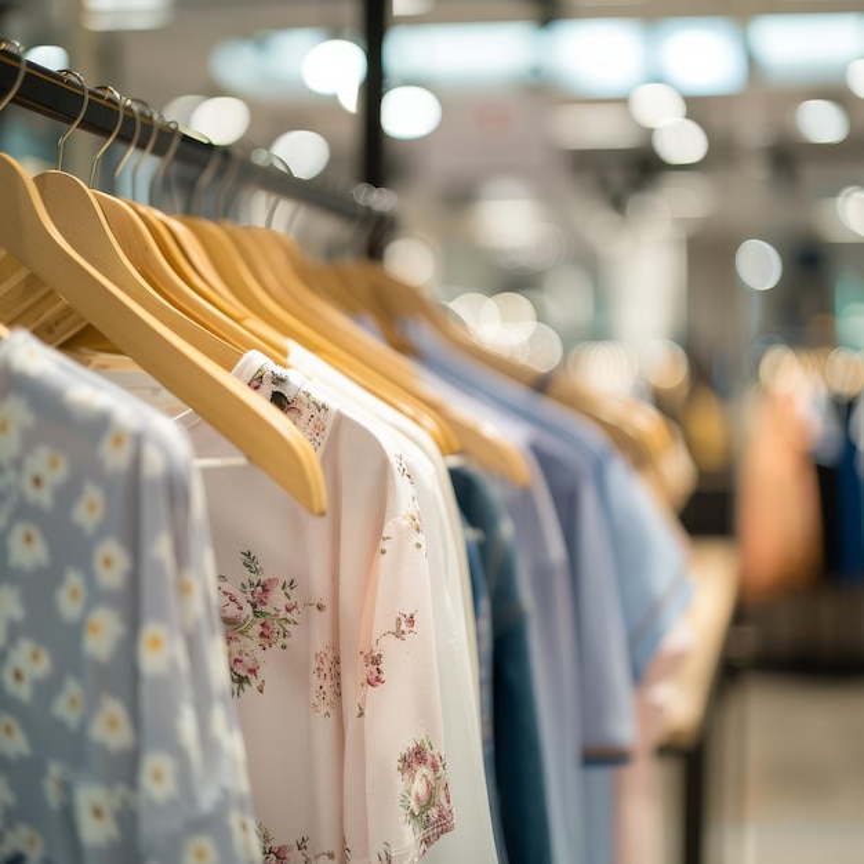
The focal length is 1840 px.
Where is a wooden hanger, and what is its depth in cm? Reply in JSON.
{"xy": [596, 407], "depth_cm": 161.3}
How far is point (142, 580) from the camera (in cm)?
89.6
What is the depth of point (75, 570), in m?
0.914
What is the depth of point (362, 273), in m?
1.512
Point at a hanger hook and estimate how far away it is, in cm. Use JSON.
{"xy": [111, 137], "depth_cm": 114.0}
